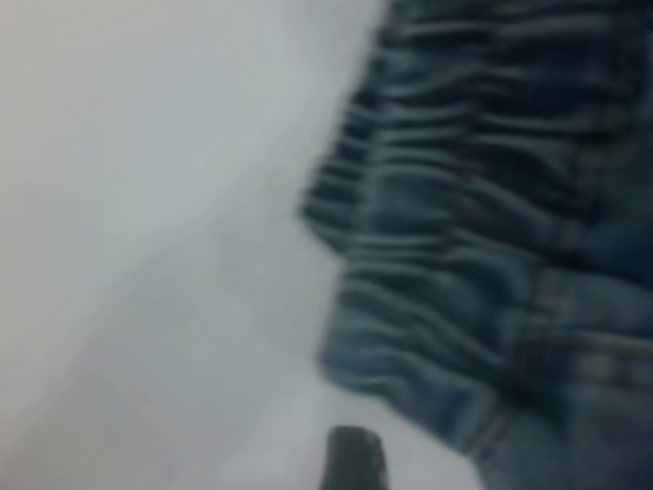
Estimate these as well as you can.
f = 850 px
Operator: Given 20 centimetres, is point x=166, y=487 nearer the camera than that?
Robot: No.
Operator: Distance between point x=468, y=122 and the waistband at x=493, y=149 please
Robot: 1.1 centimetres.
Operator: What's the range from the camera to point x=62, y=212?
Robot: 34.1 centimetres.
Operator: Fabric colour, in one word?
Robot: Blue
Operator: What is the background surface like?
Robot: It is a plain, pale whitish-grey surface.
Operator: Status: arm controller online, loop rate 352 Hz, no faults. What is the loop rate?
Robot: 352 Hz
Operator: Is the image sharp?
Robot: No, it's quite blurry.
